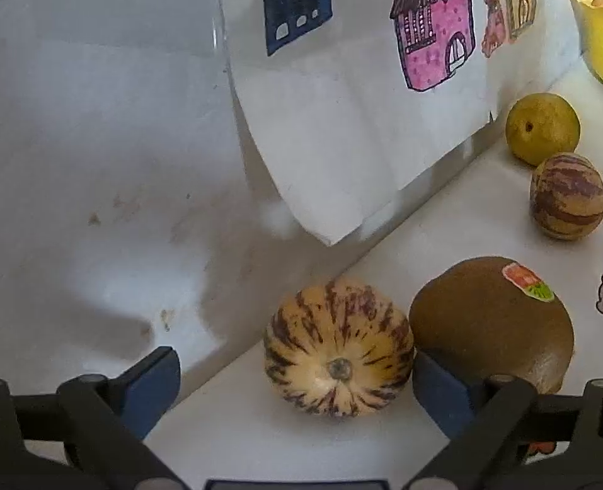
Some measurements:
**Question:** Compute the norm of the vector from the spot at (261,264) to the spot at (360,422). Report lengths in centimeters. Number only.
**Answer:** 7.8

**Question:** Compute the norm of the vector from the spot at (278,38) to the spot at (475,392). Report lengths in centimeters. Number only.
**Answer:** 13.3

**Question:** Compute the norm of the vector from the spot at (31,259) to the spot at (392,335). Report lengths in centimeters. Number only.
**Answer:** 11.6

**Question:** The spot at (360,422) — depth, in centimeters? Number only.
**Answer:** 17.0

